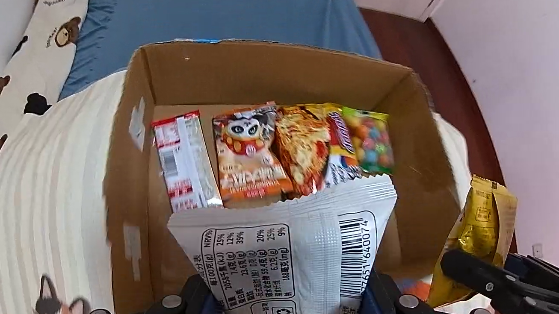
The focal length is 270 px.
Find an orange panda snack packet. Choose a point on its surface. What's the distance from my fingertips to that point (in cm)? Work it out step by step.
Where the fingertips would meet: pixel (288, 249), depth ≈ 13.1 cm
Orange panda snack packet: pixel (249, 171), depth ≈ 27.3 cm
Forward = object depth - fingertip depth = 27.3 - 13.1 = 14.2 cm
Right of the fingertips ≈ -4.1 cm
Down from the fingertips ≈ -4.4 cm
Distance = sqrt(forward^2 + right^2 + down^2) = sqrt(14.2^2 + (-4.1)^2 + (-4.4)^2) = 15.4 cm
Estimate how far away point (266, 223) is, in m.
0.082
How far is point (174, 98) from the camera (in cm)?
27.6
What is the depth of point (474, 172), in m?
1.333
